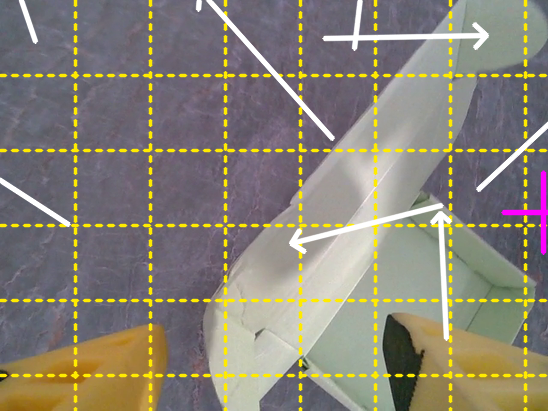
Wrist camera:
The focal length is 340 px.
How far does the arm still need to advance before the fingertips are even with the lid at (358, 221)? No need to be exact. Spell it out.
Six centimetres.

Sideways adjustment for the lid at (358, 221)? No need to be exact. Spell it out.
Right: four centimetres.

